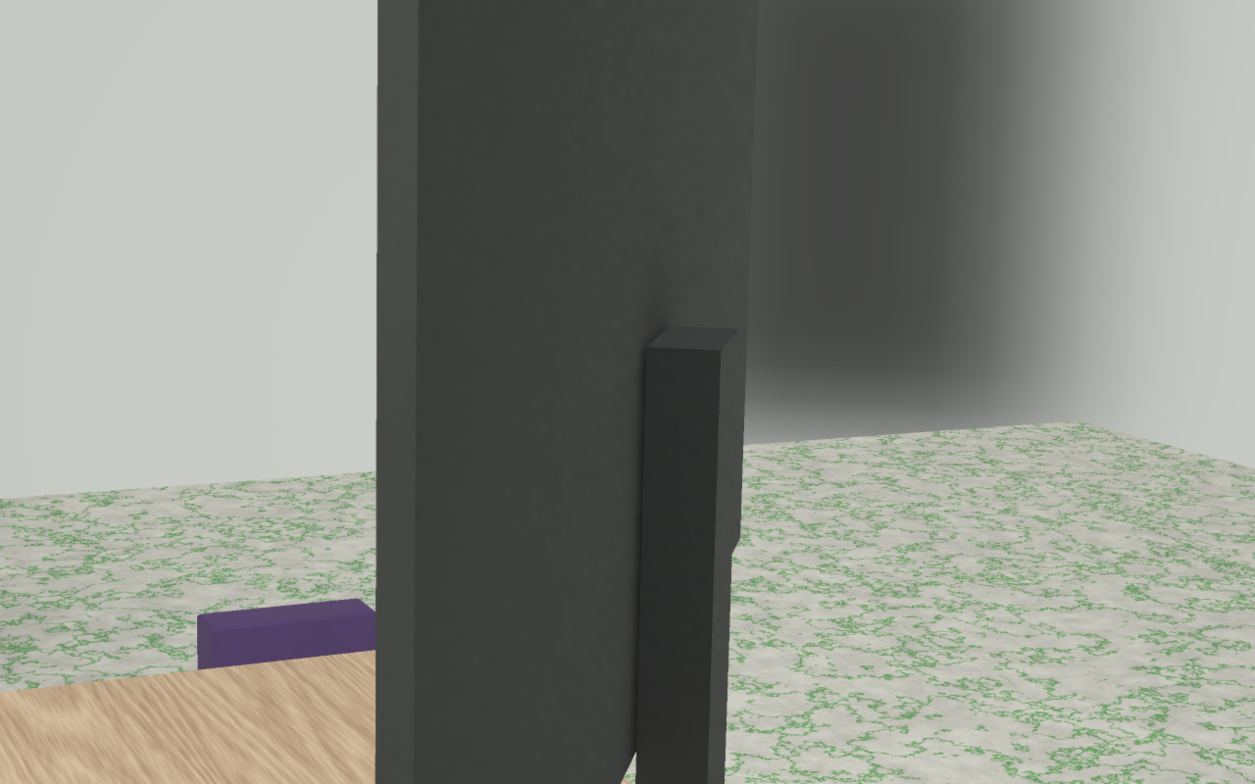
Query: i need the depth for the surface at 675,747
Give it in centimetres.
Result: 69.4 centimetres.
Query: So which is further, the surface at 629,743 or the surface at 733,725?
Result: The surface at 733,725.
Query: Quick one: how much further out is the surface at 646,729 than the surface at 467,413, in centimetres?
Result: 25.8 centimetres.
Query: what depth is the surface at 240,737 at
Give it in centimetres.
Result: 111.2 centimetres.
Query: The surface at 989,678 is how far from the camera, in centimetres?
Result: 384.6 centimetres.
